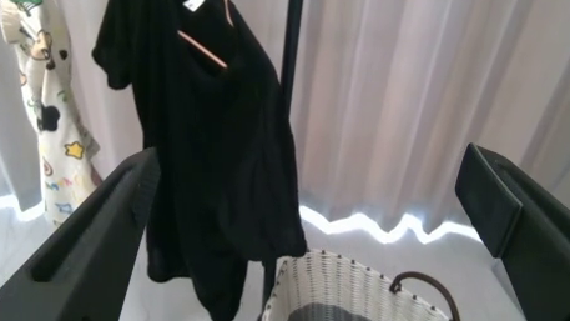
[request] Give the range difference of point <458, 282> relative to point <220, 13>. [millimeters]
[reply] 906 millimetres more distance.
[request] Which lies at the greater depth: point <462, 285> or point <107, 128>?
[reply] Point <462, 285> is farther.
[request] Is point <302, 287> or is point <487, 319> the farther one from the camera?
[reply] It's point <487, 319>.
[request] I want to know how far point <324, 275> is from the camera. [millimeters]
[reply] Roughly 945 millimetres from the viewpoint.
